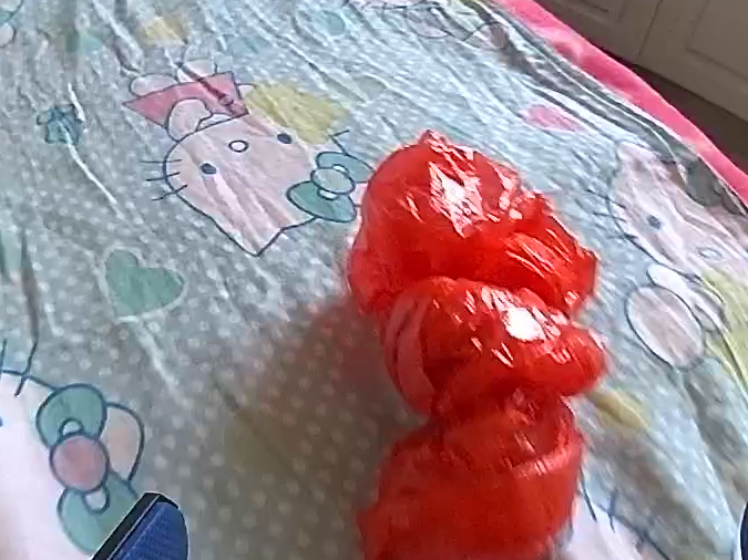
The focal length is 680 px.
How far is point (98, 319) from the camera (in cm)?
18.4
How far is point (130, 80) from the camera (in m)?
0.259
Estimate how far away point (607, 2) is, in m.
1.332
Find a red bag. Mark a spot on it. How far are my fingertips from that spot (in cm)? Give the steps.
Where the fingertips would meet: at (454, 494), depth ≈ 13.1 cm
Red bag: at (470, 279), depth ≈ 17.0 cm
Forward = object depth - fingertip depth = 17.0 - 13.1 = 3.9 cm
Right of the fingertips ≈ 0.4 cm
Down from the fingertips ≈ -4.4 cm
Straight-line distance = √(forward² + right² + down²) = √(3.9² + 0.4² + (-4.4)²) = 5.9 cm
